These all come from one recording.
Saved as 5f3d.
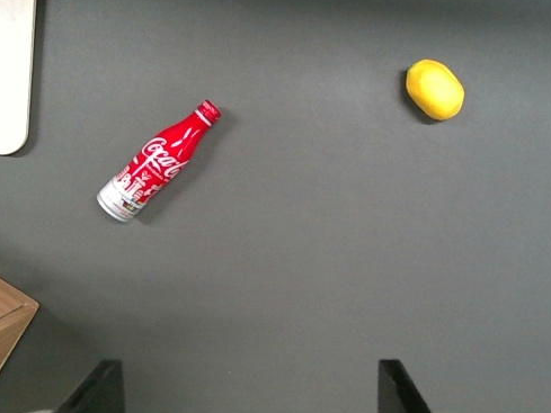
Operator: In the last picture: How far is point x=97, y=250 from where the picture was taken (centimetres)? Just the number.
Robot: 59.7
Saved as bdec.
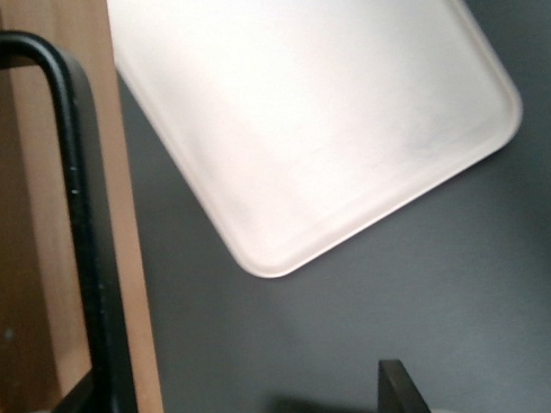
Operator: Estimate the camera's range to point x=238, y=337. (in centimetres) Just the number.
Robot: 40.0
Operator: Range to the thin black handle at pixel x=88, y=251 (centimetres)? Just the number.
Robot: 11.7
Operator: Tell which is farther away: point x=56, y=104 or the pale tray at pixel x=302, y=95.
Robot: pale tray at pixel x=302, y=95
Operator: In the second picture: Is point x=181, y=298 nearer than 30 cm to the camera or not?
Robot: no
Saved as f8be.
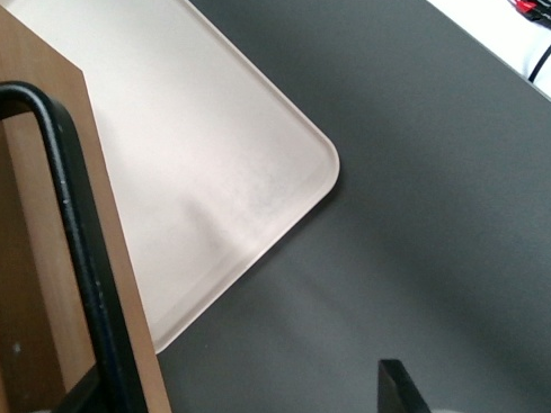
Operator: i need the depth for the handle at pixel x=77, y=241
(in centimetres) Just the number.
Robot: 12.6
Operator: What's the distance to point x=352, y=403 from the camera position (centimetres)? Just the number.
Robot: 37.6
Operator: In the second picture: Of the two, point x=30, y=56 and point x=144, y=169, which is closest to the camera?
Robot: point x=30, y=56
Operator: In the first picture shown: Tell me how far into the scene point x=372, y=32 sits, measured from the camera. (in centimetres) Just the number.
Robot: 57.2
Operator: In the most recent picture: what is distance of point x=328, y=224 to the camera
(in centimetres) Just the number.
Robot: 39.4
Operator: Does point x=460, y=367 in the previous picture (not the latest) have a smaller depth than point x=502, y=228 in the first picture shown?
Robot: yes
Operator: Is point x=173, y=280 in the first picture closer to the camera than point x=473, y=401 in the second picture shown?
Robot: no
